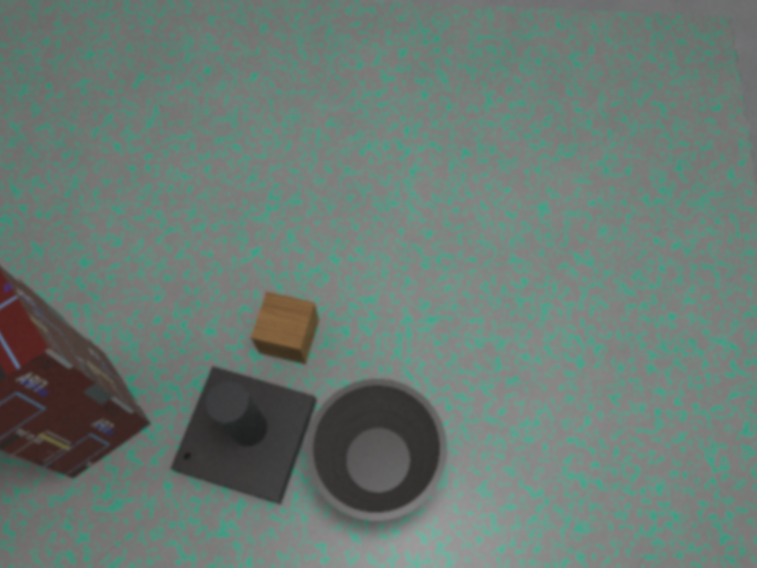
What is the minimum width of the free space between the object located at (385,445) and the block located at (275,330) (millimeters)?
41 millimetres.

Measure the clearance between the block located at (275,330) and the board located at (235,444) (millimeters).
20 millimetres.

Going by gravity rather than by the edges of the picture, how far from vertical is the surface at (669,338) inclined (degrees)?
90°.

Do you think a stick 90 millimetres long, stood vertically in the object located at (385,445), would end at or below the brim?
No.

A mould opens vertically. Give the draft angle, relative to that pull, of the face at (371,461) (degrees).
90°.

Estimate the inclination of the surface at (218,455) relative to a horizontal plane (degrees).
0°.

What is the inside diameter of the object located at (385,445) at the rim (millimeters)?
77 millimetres.

